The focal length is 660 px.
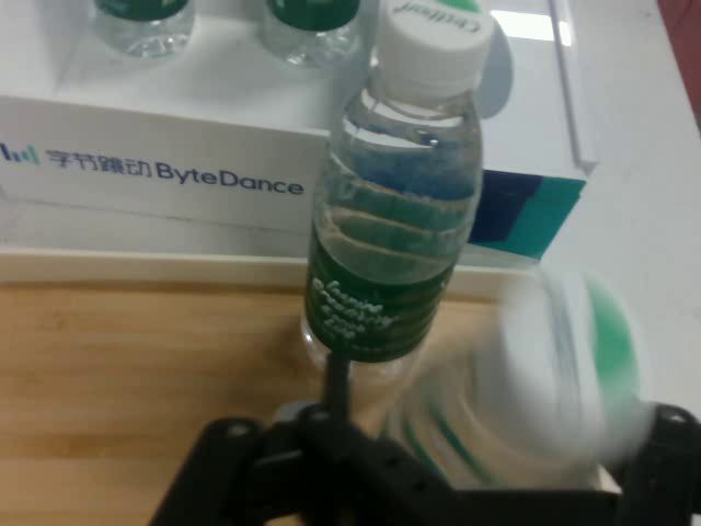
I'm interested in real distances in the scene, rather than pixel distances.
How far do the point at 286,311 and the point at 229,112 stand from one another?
0.472 feet

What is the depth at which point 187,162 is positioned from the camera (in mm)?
327

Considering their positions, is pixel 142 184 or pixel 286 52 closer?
pixel 142 184

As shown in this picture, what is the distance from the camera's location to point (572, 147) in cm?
32.3

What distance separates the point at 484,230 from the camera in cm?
36.0

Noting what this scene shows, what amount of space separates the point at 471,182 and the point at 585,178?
0.118m

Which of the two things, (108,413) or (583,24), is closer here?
(108,413)

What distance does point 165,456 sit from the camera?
0.297 m

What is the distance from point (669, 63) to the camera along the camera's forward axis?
0.492m

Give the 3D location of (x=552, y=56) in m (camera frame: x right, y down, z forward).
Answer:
(0.108, -0.111, 0.359)

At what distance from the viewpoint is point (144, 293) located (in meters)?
0.339

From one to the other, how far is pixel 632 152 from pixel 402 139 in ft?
0.957

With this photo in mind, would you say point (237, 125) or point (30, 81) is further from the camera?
point (30, 81)

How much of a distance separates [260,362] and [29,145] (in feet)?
0.506

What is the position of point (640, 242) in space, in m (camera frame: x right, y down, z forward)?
(0.172, -0.012, 0.397)

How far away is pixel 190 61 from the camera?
0.432m

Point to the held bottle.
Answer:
(548,385)

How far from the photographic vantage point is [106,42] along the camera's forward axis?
42.5 centimetres
